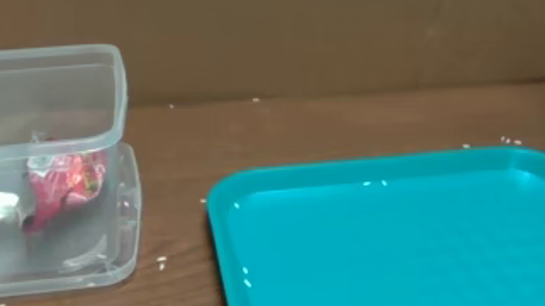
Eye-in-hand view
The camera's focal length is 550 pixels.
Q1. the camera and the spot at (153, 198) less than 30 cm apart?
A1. nope

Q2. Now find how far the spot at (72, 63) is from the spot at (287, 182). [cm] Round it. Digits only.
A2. 20

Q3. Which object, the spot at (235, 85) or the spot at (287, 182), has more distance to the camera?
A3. spot at (235, 85)

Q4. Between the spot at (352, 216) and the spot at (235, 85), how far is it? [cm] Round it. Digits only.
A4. 25

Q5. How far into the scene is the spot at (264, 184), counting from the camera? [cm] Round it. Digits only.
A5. 45

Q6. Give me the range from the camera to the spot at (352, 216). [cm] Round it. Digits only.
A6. 43

